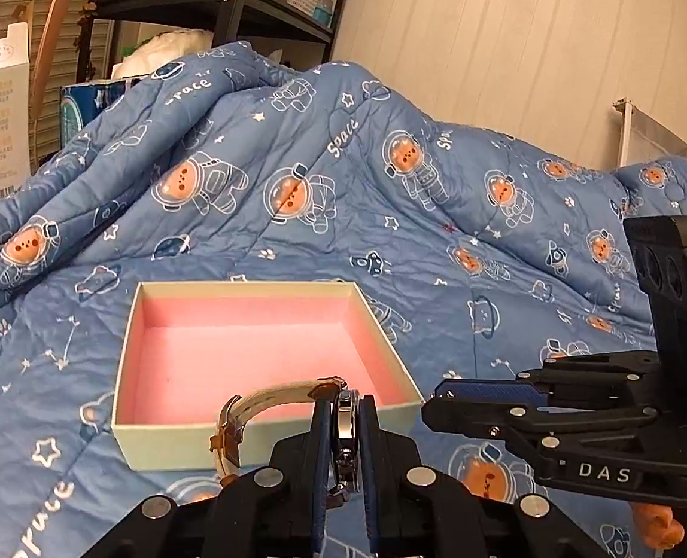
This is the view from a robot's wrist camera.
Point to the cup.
not found
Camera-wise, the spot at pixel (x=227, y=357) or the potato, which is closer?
can't see any potato
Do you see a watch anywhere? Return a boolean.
true
